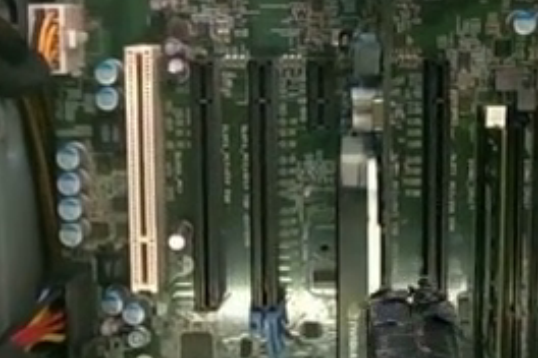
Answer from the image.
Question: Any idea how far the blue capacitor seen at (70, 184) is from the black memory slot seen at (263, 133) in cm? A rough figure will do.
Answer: 7

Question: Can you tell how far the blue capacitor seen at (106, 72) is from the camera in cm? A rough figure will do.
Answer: 28

